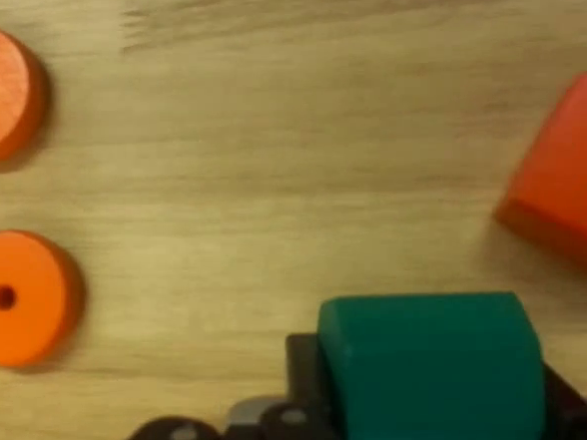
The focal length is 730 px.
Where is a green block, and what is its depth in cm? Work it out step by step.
Position in the image: (434, 362)
Edge pixels: (335, 390), (542, 383)
Size in pixels = sqrt((542 - 335)**2 + (390 - 383)**2) = 207 px
Physical size ~ 3.8 cm
Distance from the camera = focal length * physical size / size in pixels = 730 * 3.8 / 207 = 13.4 cm
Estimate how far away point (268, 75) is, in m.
0.197
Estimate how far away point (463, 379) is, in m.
0.138
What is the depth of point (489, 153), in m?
0.187
